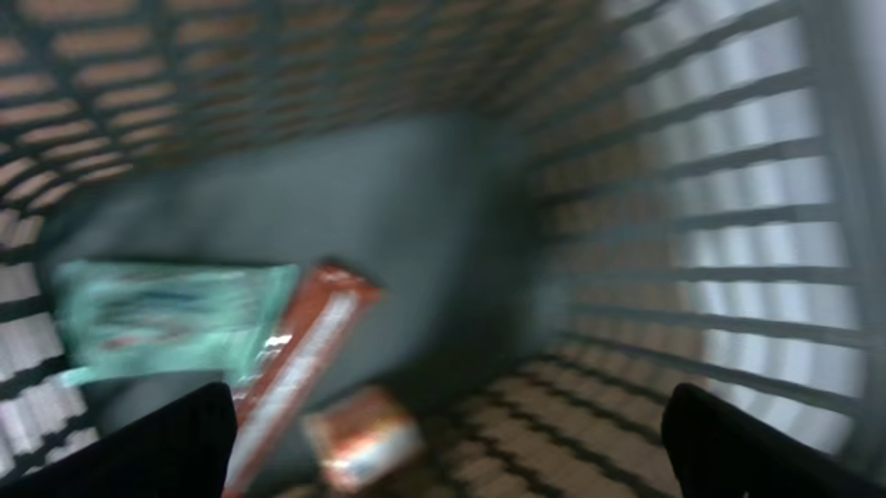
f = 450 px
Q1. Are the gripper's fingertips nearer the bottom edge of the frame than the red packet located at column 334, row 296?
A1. yes

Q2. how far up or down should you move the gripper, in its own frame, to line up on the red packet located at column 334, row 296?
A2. 0.12 m down

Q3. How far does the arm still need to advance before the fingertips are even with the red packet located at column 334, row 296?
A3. about 0.23 m

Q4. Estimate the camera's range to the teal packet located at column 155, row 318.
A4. about 0.30 m

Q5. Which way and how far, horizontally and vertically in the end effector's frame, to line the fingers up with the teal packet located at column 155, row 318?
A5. 0.19 m left / 0.10 m down

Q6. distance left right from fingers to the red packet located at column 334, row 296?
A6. 0.09 m left

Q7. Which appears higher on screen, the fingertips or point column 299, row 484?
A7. the fingertips

